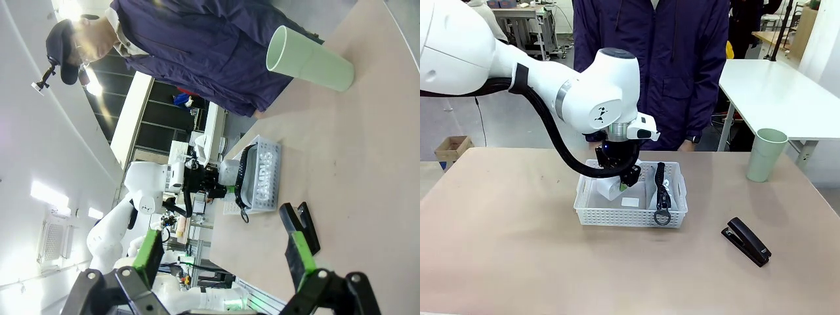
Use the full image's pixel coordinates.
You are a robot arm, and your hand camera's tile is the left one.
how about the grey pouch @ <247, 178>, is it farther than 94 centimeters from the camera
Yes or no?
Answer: No
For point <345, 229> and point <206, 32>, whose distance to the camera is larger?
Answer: That's point <206, 32>.
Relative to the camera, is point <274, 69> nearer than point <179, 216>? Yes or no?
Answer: Yes
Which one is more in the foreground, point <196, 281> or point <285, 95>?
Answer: I'd say point <285, 95>.
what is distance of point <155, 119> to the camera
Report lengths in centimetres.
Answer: I'd say 644.7 centimeters.
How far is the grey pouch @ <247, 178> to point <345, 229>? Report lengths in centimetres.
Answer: ~34.4 centimeters
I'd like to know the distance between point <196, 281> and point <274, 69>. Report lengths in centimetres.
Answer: ~232.5 centimeters
